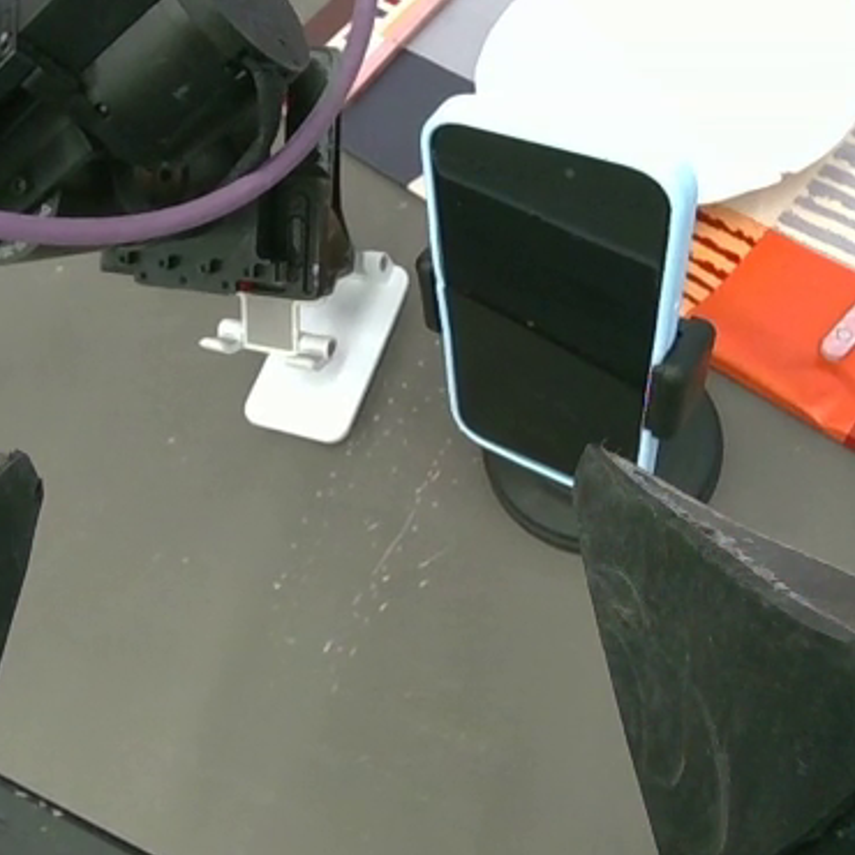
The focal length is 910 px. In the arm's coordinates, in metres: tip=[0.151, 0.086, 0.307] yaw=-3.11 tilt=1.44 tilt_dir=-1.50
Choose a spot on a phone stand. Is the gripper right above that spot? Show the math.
Phone stand: pixel (685, 370)
Going straight down, the gripper lands at: (513, 744)
Gap right in the image ≈ 0.077 m
Gap up in the image ≈ 0.068 m
Image right, in the arm's axes = (cos(yaw), sin(yaw)) = (cos(-3.11), sin(-3.11)) = (-1.000, -0.032)
Image up, in the arm's axes = (-sin(yaw), cos(yaw)) = (0.032, -1.000)
Move = gap right × image right + gap up × image up = 0.077 × (-1.000, -0.032) + 0.068 × (0.032, -1.000) = (-0.075, -0.070) m
Target = tip + move = (0.151, 0.086) + (-0.075, -0.070) = (0.076, 0.016) m
Length of the move = √((-0.075)² + (-0.070)²) = 0.103 m
Lined up (within 0.02 m)? 0.103 ≥ 0.02, so no
